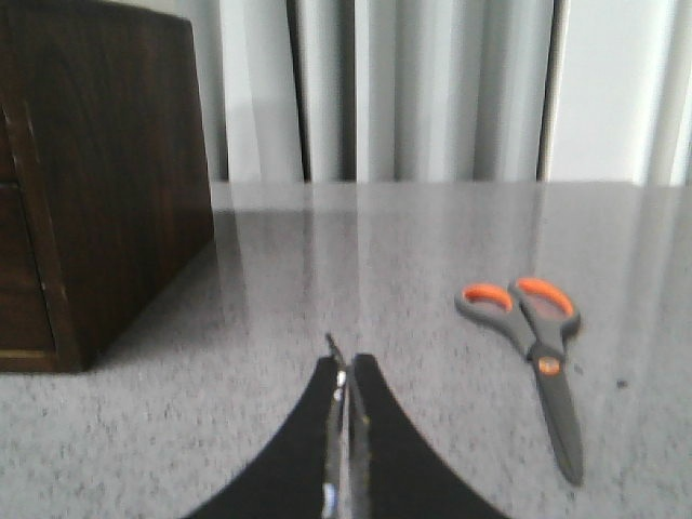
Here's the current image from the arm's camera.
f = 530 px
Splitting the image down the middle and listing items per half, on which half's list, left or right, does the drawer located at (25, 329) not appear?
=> right
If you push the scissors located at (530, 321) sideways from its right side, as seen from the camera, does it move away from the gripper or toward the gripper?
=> toward the gripper
